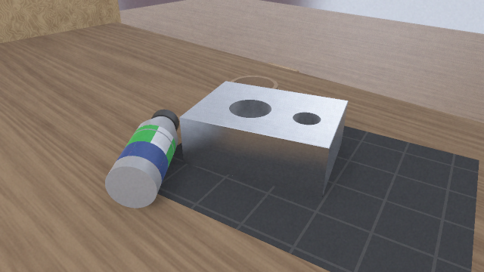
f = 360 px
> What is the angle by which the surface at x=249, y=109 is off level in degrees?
90
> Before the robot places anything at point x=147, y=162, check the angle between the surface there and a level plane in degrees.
36
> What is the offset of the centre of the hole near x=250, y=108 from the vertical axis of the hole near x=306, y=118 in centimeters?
6
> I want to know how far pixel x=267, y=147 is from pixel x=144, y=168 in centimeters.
10
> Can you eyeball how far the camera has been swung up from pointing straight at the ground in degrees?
60
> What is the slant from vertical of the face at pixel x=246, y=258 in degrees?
90
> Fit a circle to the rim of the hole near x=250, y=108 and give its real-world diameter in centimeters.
4
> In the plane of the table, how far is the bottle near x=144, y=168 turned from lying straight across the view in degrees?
87
